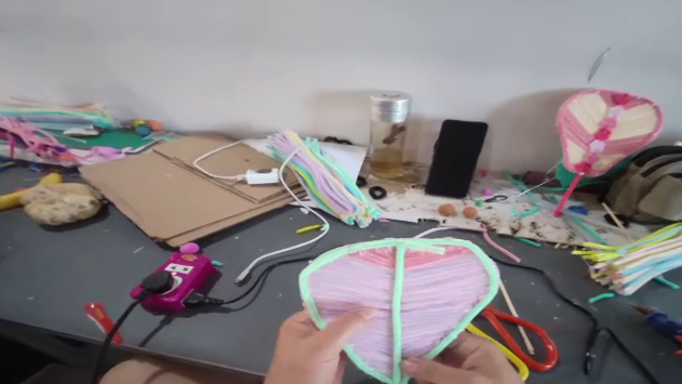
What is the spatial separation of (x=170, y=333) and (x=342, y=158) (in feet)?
1.660

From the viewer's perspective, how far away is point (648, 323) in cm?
37.6

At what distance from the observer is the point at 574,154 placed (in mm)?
577

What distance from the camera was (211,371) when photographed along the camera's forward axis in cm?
38.0

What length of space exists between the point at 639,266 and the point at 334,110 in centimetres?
64.2

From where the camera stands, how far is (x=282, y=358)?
0.752ft

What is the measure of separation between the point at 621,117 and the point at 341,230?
0.482 meters

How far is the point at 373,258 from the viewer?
0.875ft

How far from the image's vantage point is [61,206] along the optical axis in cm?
58.0

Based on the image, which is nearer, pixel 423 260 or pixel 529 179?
pixel 423 260

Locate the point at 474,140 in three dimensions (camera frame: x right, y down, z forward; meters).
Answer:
(0.231, -0.114, 0.641)

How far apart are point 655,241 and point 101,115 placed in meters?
1.097

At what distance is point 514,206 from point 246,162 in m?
0.515

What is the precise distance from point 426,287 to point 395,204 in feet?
1.197

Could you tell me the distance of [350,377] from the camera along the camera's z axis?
319 mm

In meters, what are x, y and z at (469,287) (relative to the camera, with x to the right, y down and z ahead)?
(0.103, 0.099, 0.261)

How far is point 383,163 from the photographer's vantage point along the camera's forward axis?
71.8 cm

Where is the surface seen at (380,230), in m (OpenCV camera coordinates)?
(0.064, 0.080, 0.562)

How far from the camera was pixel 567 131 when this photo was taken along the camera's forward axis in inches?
22.72
